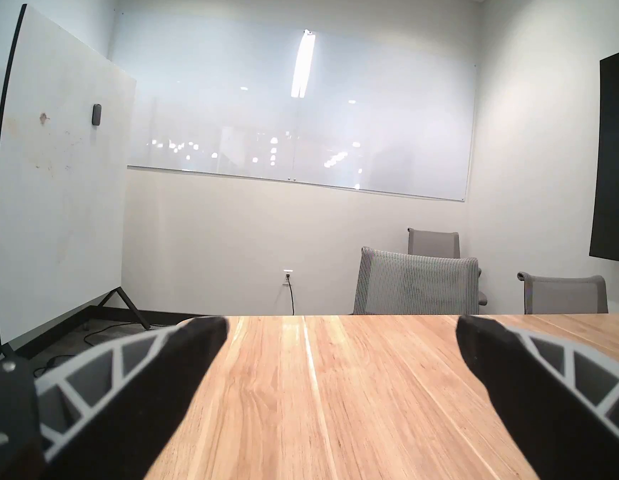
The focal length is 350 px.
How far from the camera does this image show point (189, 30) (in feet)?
8.506

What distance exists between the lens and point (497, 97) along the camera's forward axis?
8.092ft

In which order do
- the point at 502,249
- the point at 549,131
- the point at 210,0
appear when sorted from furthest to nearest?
the point at 210,0
the point at 502,249
the point at 549,131

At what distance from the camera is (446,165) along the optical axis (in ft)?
9.244

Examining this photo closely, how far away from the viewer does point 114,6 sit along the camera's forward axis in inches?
96.96

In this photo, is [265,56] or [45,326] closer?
[45,326]

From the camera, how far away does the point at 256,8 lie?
102.58 inches

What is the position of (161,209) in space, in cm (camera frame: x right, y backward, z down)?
(-115.2, -271.5, -23.4)

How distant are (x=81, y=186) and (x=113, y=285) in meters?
0.807

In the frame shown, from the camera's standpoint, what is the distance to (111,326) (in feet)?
8.448

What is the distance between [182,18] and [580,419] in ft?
10.725

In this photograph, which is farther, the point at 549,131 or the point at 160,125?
the point at 160,125

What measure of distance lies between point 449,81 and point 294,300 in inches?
89.14

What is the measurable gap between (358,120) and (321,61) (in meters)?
0.550

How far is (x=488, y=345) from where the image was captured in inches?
3.43

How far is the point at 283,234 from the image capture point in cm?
278.8

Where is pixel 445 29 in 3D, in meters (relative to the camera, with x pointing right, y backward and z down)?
(1.155, -2.715, -1.823)

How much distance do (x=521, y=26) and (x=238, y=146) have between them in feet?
7.549

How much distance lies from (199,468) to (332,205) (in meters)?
2.485

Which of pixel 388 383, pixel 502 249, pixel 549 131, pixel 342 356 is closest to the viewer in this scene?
pixel 388 383

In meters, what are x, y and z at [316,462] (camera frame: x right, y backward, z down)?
(0.005, -0.405, 0.271)

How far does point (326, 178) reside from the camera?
108.85 inches

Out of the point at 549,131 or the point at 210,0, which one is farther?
the point at 210,0
